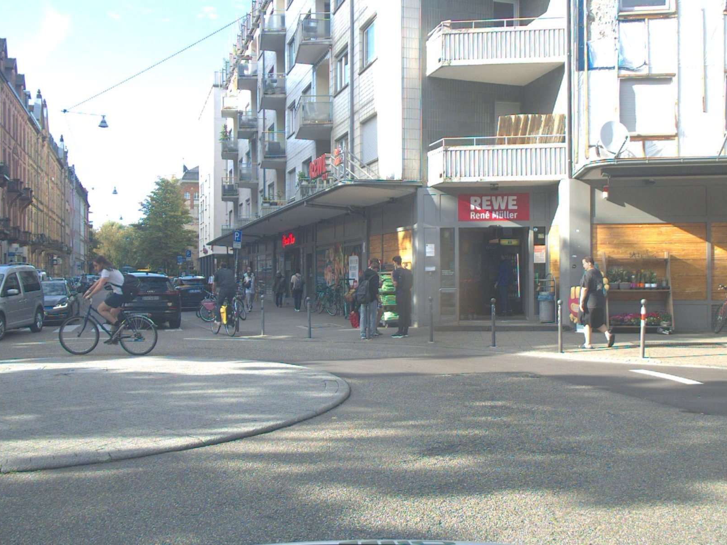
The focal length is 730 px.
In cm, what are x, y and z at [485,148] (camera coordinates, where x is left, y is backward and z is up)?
(-301, -1808, 291)

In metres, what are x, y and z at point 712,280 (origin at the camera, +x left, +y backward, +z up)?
(-8.15, -17.18, -0.17)

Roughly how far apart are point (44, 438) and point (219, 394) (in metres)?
2.26

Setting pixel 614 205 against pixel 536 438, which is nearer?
pixel 536 438

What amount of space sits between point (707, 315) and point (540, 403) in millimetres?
10780

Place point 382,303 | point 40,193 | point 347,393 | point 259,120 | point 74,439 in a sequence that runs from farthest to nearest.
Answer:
1. point 40,193
2. point 259,120
3. point 382,303
4. point 347,393
5. point 74,439

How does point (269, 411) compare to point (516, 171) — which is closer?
point (269, 411)

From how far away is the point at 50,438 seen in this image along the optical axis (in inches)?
250

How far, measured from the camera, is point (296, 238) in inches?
1293

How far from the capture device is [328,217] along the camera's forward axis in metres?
27.5

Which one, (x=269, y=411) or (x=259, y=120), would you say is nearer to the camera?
(x=269, y=411)

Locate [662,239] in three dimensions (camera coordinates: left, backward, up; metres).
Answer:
(-7.05, -17.33, 0.74)

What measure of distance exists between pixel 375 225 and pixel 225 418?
15783mm

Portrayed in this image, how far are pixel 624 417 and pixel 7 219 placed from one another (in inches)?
2002

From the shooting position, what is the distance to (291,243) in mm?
33854

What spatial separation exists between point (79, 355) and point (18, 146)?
54.3m

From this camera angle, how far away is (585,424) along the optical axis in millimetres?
7152

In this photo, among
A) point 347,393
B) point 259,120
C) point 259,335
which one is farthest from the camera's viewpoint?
point 259,120

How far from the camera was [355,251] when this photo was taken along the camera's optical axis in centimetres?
2477

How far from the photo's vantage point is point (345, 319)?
899 inches

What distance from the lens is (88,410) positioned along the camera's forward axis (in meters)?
7.31

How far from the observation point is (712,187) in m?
17.2

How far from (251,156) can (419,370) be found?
33.9m
